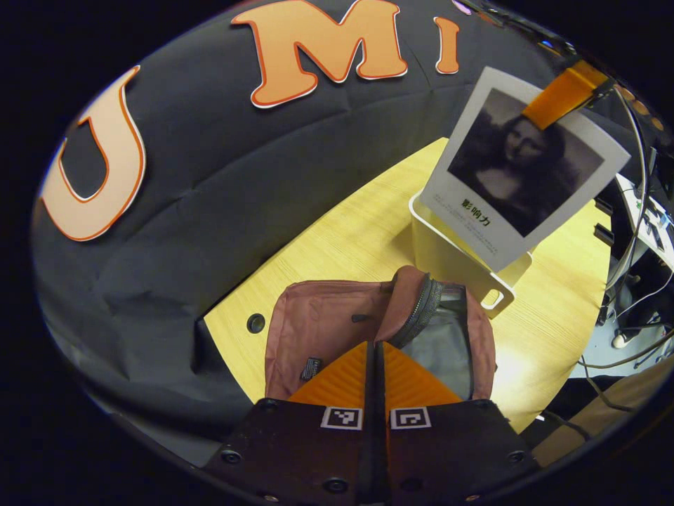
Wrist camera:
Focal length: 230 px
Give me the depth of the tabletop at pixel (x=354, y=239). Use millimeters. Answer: Looks like 590 mm.
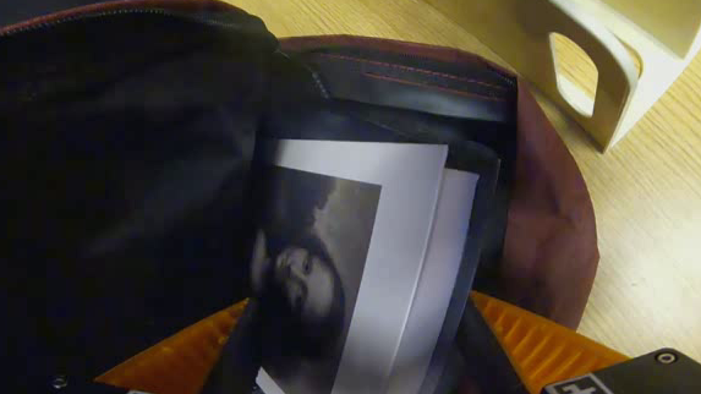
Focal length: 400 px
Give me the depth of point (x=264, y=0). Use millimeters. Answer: Looks like 370 mm.
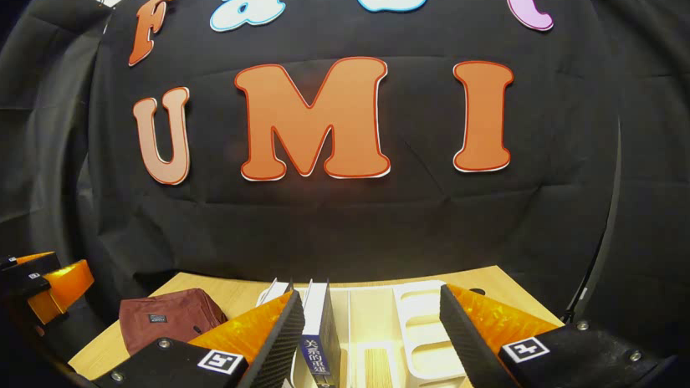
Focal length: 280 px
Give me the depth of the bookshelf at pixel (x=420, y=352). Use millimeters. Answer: Looks like 321 mm.
